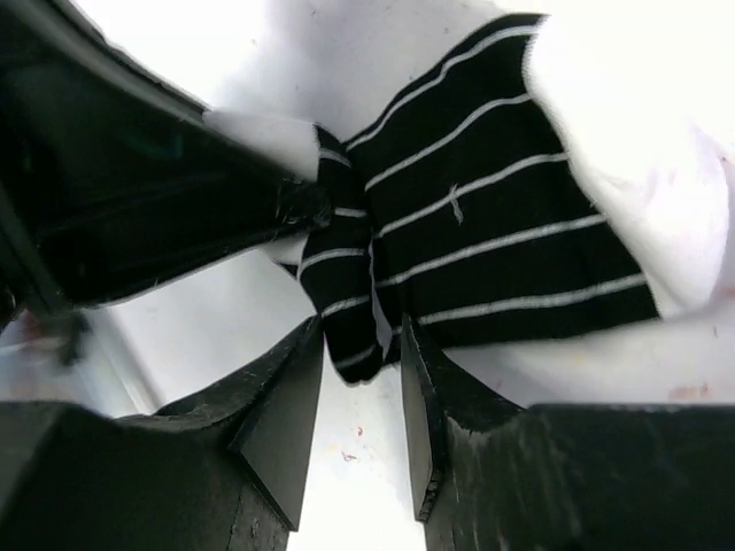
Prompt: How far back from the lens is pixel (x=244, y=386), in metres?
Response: Roughly 0.089 metres from the viewpoint.

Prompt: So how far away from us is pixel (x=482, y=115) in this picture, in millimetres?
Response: 128 millimetres or so.

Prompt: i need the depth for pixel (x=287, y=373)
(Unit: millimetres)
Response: I'd estimate 100 millimetres.

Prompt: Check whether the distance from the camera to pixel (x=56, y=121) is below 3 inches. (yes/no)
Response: No.

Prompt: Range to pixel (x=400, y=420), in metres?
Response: Pixel (x=400, y=420) sits about 0.168 metres away.

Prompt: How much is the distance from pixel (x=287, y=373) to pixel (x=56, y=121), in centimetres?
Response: 8.2 centimetres or so.

